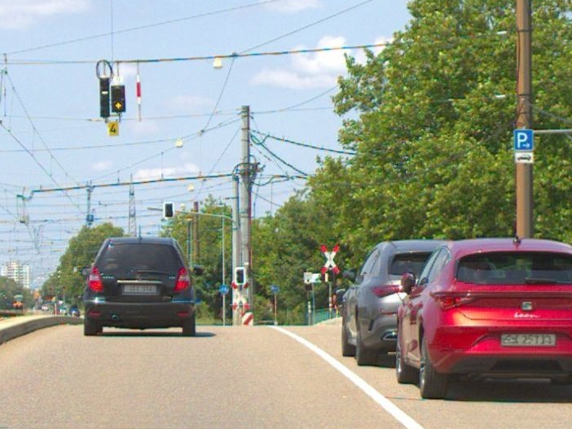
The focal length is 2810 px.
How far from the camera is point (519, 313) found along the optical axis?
24825 millimetres

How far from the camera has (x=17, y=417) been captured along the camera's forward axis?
72.9 ft

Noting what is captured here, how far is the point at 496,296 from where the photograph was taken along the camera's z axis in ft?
81.5

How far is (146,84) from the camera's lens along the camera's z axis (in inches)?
3023

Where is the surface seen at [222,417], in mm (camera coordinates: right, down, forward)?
(-509, 1620, 22613)

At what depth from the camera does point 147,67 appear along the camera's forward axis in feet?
252

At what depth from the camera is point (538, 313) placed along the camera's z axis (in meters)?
24.8

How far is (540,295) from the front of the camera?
24.8 m

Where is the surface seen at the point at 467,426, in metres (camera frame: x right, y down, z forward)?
(1.41, 1.63, 21.93)

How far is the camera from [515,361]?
2479cm

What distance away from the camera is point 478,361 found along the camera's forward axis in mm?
24851
